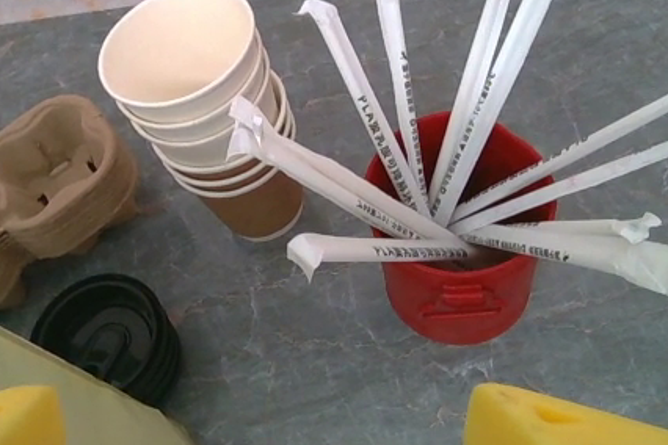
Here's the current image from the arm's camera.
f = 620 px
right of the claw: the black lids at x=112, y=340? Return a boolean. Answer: false
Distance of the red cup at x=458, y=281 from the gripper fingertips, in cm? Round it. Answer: 22cm
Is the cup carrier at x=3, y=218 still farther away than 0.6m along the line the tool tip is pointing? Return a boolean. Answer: false
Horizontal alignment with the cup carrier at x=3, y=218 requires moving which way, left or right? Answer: left
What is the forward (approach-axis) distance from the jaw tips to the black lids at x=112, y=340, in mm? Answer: 246mm
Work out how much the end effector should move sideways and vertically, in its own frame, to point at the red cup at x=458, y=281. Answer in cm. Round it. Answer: right by 9cm / down by 10cm
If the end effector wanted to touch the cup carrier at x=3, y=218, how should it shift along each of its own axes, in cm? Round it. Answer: left by 18cm / down by 14cm / forward by 31cm
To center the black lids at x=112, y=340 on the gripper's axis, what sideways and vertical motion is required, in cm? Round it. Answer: left by 10cm / down by 20cm
